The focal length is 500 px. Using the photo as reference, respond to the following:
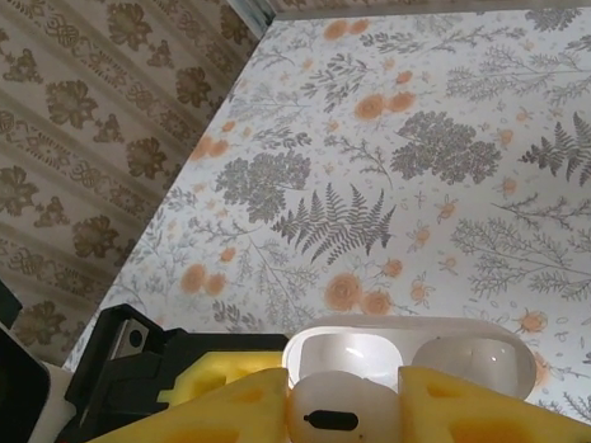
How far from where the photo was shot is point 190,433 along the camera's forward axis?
7.4 centimetres

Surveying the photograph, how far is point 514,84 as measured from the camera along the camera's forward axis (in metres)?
0.505

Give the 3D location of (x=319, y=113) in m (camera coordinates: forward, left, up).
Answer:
(0.651, -0.032, 0.143)

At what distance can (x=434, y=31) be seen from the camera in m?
0.608

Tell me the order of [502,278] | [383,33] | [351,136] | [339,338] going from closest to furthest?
1. [339,338]
2. [502,278]
3. [351,136]
4. [383,33]

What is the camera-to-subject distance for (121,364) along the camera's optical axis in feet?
0.521

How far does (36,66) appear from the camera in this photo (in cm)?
65.6

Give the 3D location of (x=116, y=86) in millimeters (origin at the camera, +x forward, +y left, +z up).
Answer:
(736, 259, 196)

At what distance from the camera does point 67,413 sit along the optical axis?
6.25 inches

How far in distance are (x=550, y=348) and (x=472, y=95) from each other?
0.931 feet

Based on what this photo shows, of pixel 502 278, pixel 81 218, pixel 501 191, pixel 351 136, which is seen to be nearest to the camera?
pixel 502 278

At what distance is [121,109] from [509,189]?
22.13 inches

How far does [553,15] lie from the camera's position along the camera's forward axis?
517 millimetres

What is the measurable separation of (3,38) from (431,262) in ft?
1.882

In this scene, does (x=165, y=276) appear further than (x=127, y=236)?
No

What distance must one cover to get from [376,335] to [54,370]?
101 mm

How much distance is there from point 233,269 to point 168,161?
0.990ft

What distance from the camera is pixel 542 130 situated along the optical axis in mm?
463

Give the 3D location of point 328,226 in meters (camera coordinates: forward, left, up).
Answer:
(0.554, -0.037, -0.005)

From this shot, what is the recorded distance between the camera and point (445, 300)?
17.38 inches

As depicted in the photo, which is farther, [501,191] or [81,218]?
[81,218]

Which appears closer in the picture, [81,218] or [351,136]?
[351,136]

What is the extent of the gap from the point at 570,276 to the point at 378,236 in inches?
7.38
